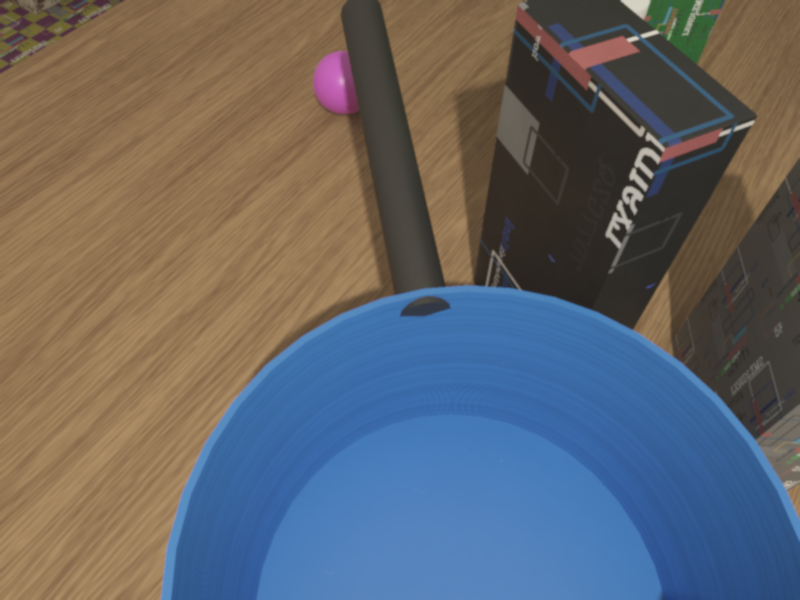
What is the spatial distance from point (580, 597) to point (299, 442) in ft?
0.484

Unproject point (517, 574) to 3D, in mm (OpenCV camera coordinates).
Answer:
(55, 129, 293)

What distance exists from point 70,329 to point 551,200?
0.289m

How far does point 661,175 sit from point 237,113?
36.6 centimetres

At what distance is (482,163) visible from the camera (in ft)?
1.491

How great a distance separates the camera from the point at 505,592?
0.289 m

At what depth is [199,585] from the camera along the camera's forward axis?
0.697 feet

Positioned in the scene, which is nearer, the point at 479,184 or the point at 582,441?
the point at 582,441

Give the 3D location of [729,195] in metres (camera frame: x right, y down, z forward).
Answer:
(0.230, -0.073, 0.436)

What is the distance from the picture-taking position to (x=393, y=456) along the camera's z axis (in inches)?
12.81

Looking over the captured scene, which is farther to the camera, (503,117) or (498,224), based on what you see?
(498,224)

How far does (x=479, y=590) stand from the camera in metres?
0.289

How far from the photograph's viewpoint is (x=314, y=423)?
284mm

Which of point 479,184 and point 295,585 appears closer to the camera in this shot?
point 295,585

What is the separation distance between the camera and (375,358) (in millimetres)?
275

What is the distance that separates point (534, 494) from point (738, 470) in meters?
0.113

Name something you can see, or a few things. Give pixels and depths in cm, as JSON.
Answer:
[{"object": "box", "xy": [600, 157], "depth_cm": 22.8}]

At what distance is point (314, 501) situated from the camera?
31.2cm
